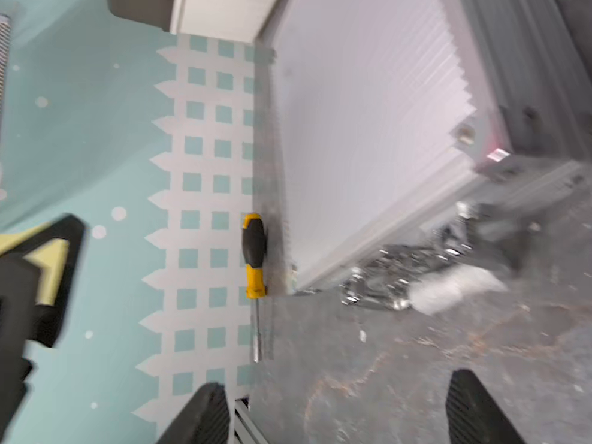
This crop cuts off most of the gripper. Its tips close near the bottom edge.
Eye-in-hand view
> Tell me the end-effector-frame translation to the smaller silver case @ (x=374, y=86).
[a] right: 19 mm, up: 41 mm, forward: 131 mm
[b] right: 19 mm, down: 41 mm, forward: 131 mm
[a] right: 19 mm, up: 41 mm, forward: 131 mm
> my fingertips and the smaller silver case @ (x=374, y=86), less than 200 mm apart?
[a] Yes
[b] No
[a] Yes
